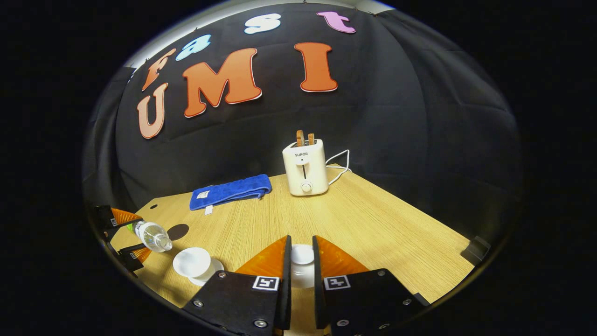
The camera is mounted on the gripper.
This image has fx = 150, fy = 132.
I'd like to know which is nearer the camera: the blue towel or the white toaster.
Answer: white toaster
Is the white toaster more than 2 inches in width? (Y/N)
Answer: Y
